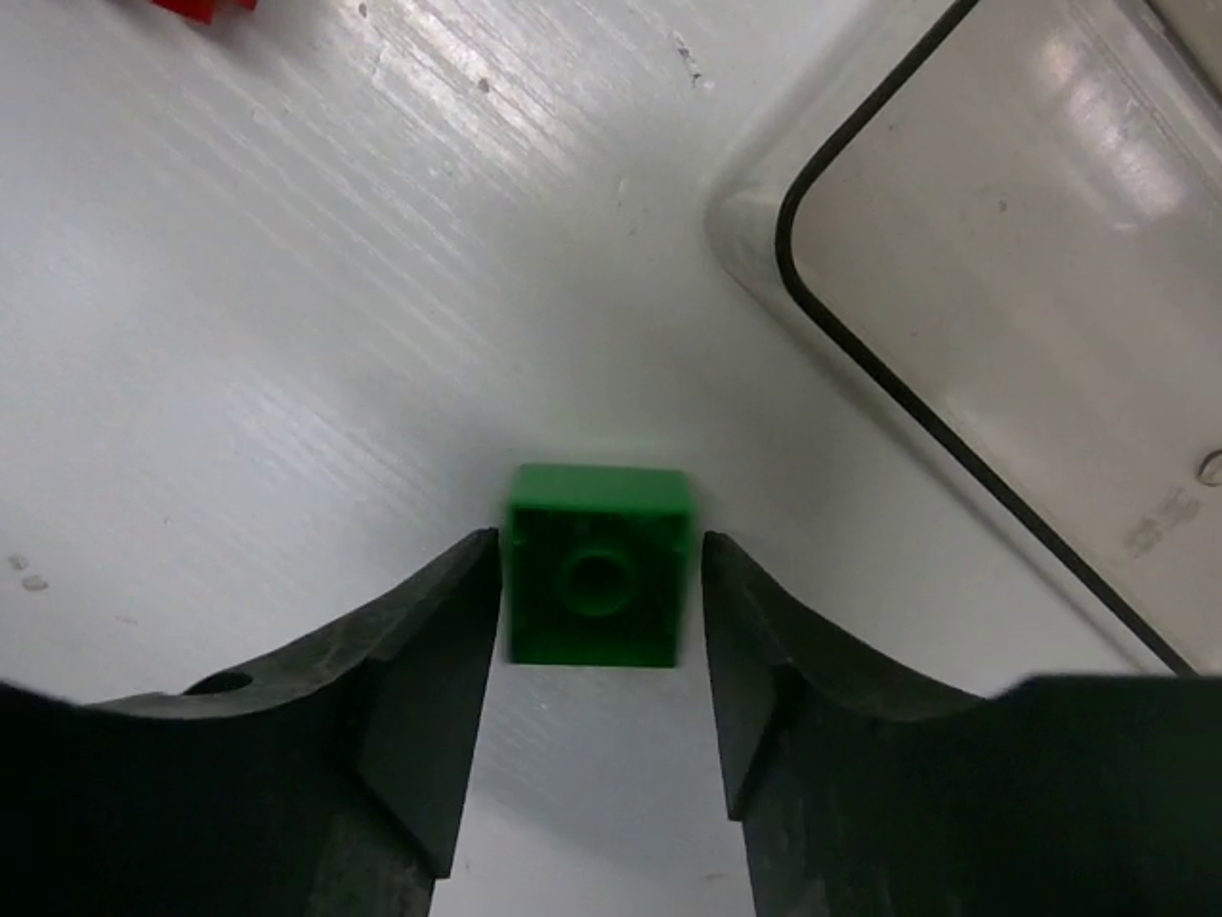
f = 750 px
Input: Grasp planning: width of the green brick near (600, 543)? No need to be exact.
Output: To fit around the green brick near (600, 543), the fingers should spread 0.03 meters.
